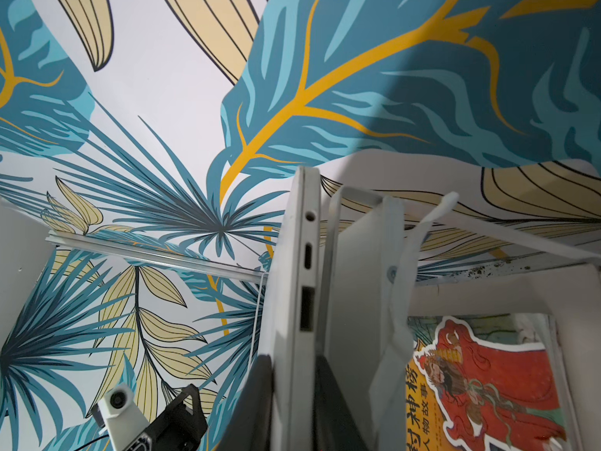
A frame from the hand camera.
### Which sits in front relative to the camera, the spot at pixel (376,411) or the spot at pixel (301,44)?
Comparing the spot at pixel (376,411) and the spot at pixel (301,44), the smaller distance from the camera belongs to the spot at pixel (376,411).

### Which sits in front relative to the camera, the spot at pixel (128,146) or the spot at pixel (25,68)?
Comparing the spot at pixel (128,146) and the spot at pixel (25,68), the smaller distance from the camera belongs to the spot at pixel (25,68).

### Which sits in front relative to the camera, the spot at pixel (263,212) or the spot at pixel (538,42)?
Comparing the spot at pixel (263,212) and the spot at pixel (538,42), the smaller distance from the camera belongs to the spot at pixel (538,42).

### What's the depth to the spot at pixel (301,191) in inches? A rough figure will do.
The distance between the lens and the spot at pixel (301,191) is 4 in.

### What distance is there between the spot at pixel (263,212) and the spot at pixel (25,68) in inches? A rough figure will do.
A straight line from the spot at pixel (263,212) to the spot at pixel (25,68) would be 12 in long.

